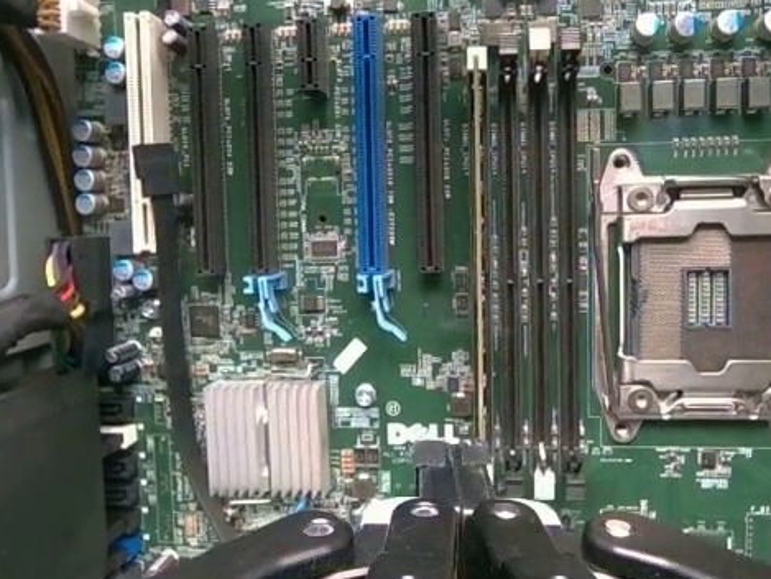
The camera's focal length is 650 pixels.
Input: Is the heatsink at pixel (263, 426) over 70 mm across?
A. No B. Yes
Output: A
Input: Choose right or left: where is the CPU socket relative to the heatsink in the photo?
A. left B. right
Output: B
Input: To put the motherboard at pixel (502, 138) at the CPU socket, which way in the frame must it move? Choose up or down.
A. up B. down
Output: B
Input: Which side of the image would the heatsink move toward on its way to the motherboard at pixel (502, 138), the left or the right?
A. right B. left
Output: A
